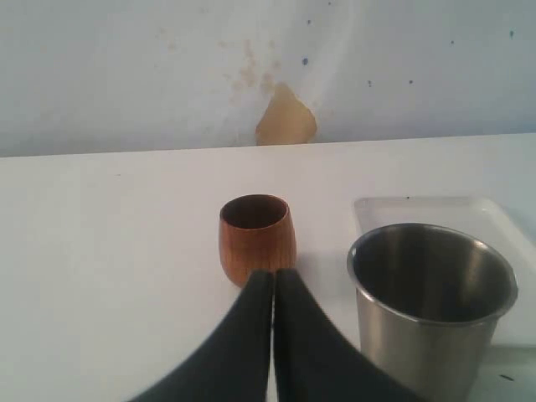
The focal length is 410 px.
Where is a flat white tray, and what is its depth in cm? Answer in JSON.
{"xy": [394, 213], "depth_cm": 51.1}
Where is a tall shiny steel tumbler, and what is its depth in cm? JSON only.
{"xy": [431, 293], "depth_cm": 32.3}
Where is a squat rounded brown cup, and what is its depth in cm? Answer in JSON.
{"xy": [255, 239], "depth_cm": 35.4}
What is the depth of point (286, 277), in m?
0.114
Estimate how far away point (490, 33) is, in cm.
63.2
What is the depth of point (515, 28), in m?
0.630
